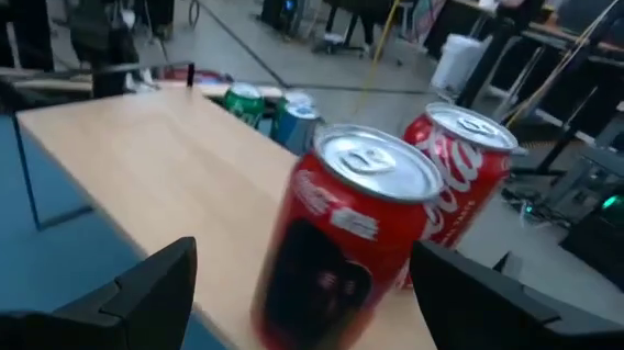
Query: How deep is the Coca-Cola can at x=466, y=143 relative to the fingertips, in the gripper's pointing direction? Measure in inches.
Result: 3.8 in
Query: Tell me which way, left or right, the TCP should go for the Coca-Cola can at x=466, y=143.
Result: right
